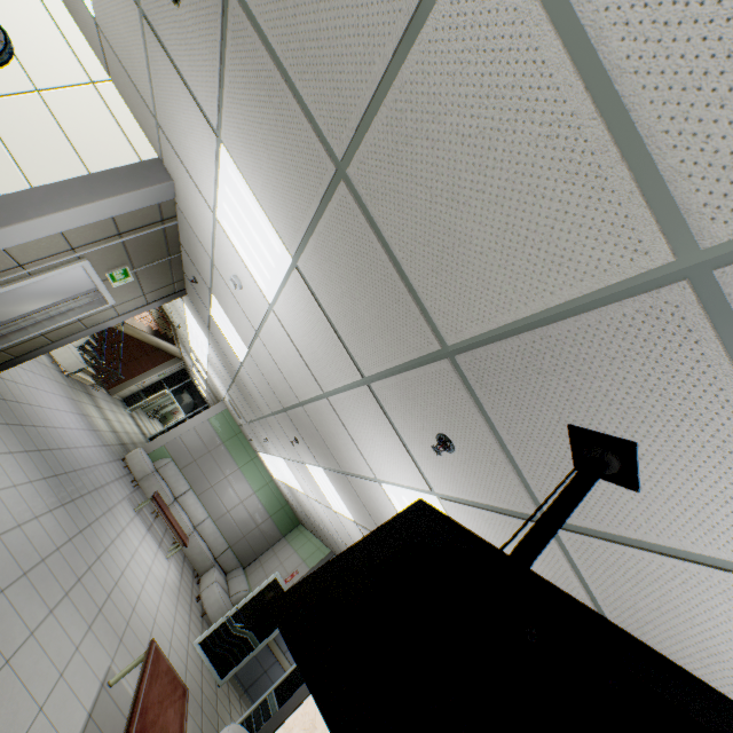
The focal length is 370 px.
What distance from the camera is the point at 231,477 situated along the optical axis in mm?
12227

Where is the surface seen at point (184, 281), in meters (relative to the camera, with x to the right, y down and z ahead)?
(-3.21, -1.51, 6.48)

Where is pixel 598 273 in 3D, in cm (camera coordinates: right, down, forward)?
(68, -27, 107)

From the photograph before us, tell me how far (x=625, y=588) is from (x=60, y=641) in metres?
5.24

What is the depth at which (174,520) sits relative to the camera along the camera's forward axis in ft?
31.9

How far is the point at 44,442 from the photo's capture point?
21.3 ft

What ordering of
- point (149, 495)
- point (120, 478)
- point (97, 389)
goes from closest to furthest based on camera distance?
point (120, 478) < point (149, 495) < point (97, 389)

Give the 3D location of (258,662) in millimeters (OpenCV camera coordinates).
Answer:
(-2469, 6753, 8359)

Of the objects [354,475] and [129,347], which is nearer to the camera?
[354,475]

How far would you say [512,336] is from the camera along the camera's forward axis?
1444mm

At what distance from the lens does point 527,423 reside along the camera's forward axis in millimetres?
1608

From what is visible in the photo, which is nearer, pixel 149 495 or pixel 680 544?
pixel 680 544

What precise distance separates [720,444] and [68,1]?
6163 millimetres

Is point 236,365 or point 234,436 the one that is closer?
point 236,365

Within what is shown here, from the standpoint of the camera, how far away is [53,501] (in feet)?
18.1

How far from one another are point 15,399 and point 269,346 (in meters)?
5.57

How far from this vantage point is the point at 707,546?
1.24 meters

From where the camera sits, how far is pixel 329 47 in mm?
1421

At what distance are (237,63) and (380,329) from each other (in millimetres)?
1603

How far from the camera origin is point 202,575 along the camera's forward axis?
10.7m

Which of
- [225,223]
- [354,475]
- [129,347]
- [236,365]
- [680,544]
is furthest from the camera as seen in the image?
[129,347]

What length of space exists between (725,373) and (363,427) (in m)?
2.51

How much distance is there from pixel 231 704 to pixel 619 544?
9.16 m
